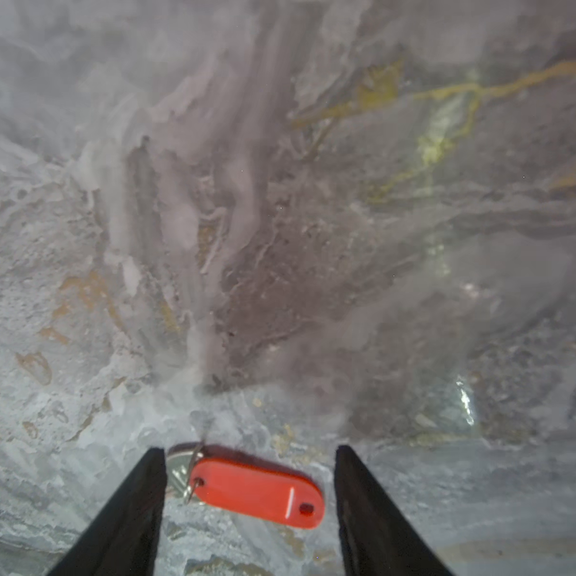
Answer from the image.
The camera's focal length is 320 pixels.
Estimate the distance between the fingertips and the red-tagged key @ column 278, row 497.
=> 3.2 centimetres
